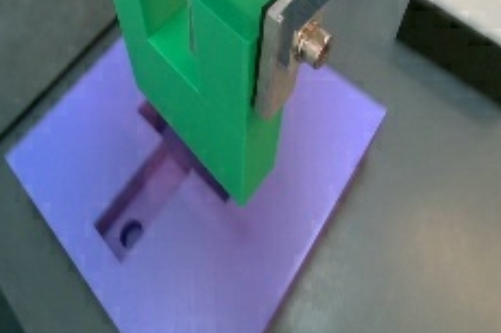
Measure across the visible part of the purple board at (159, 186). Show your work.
Actual span ≈ 23.4 cm
Edge pixels: (42, 121), (298, 265)
Span in the image = √((298 − 42)² + (265 − 121)²) = 294 px
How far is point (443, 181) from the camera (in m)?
0.31
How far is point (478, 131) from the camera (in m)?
0.33
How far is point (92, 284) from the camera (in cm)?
24.0
